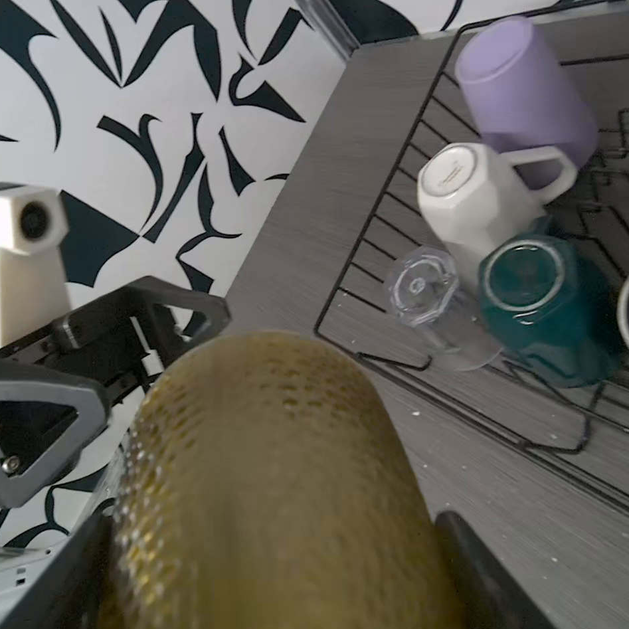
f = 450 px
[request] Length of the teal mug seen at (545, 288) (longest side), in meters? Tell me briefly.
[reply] In real life, the teal mug seen at (545, 288) is about 0.111 m long.
